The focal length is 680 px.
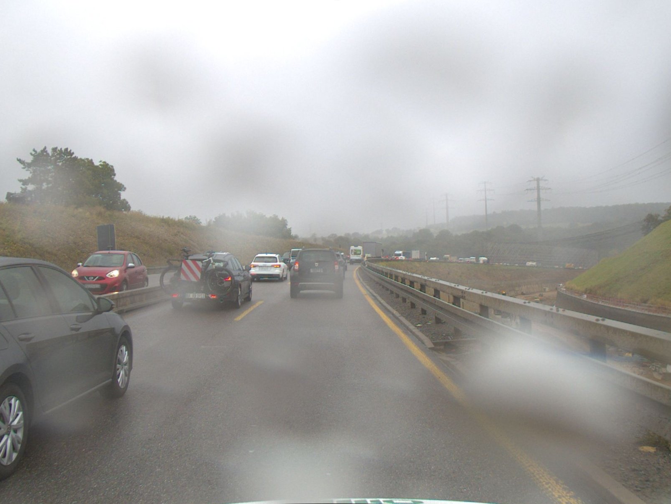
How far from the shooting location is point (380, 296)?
2202 cm

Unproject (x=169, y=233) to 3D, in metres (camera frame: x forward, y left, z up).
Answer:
(16.46, 4.03, 0.43)

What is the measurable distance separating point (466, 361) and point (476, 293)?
1.33m

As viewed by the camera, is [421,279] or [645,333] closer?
[645,333]

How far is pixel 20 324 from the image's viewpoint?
15.8ft

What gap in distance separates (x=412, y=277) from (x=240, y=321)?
4.46 metres

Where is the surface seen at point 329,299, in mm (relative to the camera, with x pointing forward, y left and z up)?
(22141, 188, -1479)

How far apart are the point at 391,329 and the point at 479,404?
680cm

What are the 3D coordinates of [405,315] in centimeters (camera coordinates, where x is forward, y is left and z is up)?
(1568, -163, -140)

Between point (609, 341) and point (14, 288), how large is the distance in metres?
4.65

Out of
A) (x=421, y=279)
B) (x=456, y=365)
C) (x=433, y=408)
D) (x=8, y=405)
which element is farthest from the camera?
(x=421, y=279)

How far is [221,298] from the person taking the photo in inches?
656

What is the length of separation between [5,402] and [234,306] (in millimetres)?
12452

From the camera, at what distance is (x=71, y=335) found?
5560mm

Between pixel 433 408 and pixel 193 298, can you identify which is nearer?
pixel 433 408

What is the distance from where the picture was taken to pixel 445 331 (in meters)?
12.3

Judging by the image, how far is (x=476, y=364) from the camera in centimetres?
882

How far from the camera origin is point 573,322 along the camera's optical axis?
6209mm

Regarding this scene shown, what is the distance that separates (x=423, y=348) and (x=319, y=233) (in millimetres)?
11366

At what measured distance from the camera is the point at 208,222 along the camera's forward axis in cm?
1665

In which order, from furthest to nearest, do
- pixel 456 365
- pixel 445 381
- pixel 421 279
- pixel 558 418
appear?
pixel 421 279 > pixel 456 365 > pixel 445 381 > pixel 558 418

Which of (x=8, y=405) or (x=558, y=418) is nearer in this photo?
(x=8, y=405)

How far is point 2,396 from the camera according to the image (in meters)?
4.26
